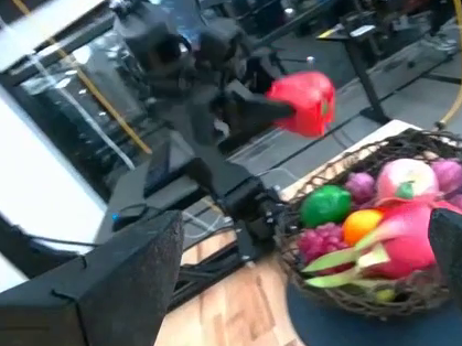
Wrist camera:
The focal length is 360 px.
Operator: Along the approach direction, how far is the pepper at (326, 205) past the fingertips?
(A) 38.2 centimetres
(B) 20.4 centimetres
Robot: (A)
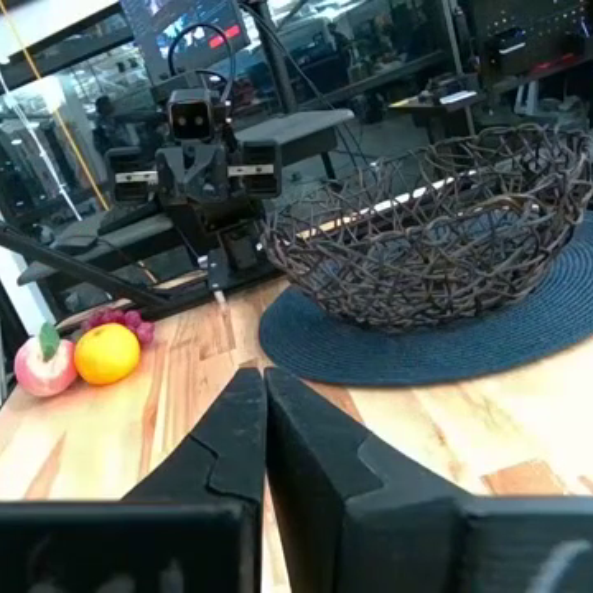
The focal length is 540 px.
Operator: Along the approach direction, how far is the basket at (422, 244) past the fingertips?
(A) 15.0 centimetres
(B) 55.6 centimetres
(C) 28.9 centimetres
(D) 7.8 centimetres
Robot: (C)
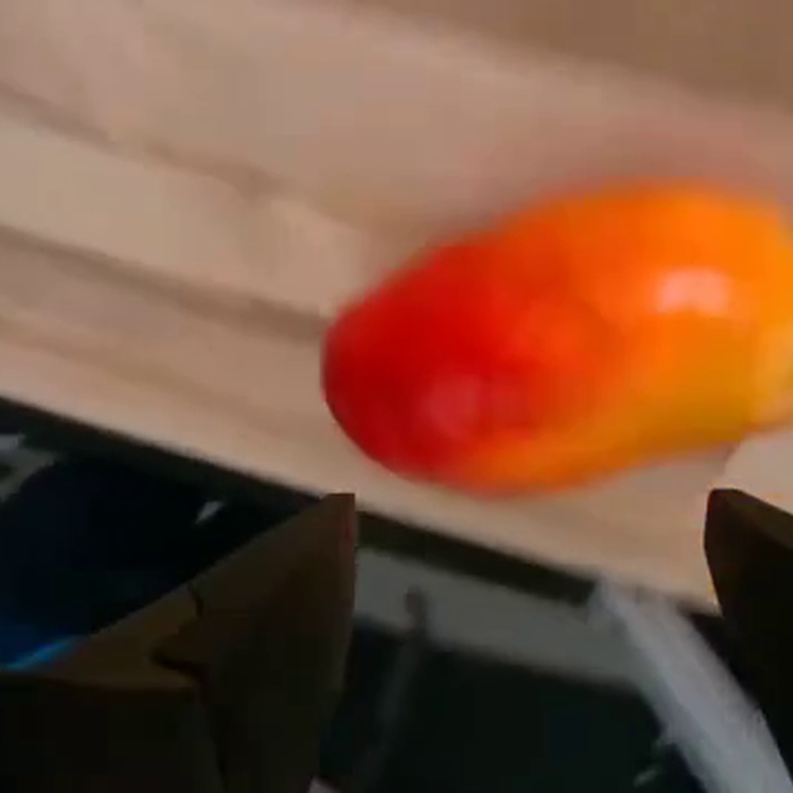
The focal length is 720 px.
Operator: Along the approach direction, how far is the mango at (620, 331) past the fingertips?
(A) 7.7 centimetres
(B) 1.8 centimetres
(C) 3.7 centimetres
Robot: (C)
